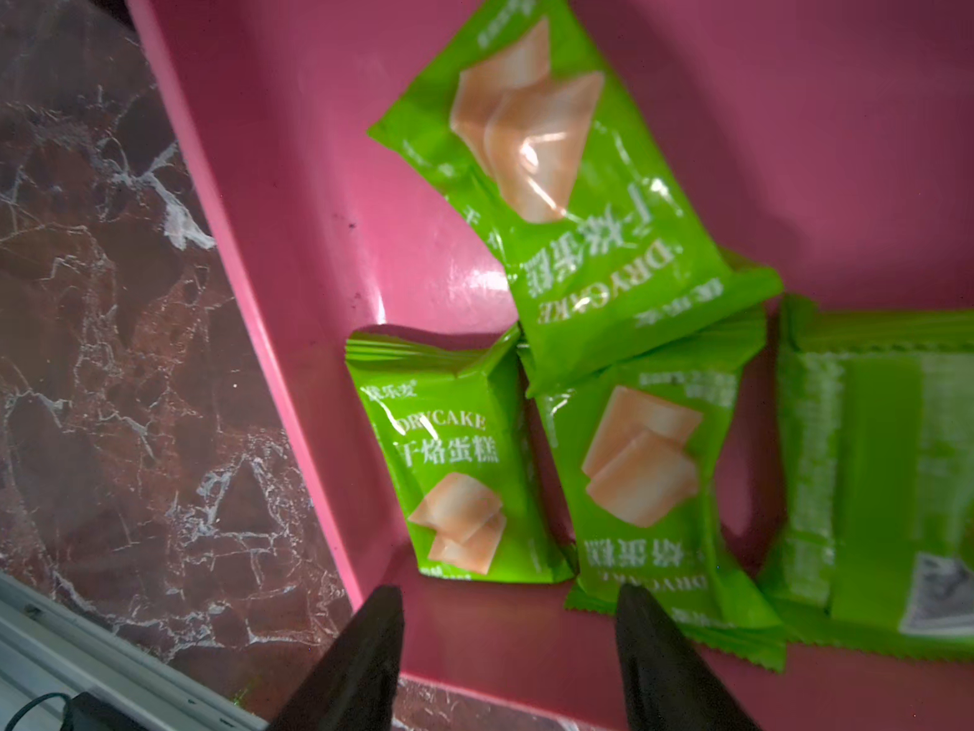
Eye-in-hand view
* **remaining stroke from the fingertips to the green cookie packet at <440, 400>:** 3 centimetres
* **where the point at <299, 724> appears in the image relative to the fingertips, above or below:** Below
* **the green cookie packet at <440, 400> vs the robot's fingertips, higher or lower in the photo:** Higher
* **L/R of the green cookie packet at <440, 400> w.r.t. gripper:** Left
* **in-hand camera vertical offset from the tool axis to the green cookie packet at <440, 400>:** Up by 3 centimetres
